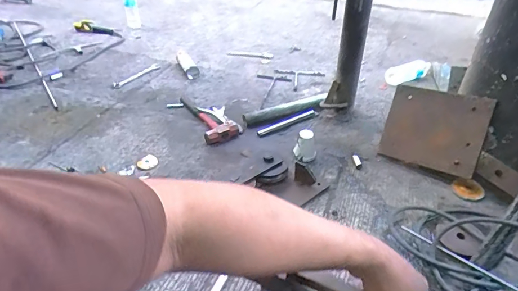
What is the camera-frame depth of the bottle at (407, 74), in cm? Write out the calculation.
Opposite edges: (384, 79), (431, 65)
Actual span across the line of sight ≈ 23.1 cm
Span in pixels = sqrt((431 - 384)^2 + (79 - 65)^2) = 49 px
Focal length ≈ 370 px
Depth = focal length * actual span / span in pixels = 370 * 23.1 / 49 = 174.4 cm
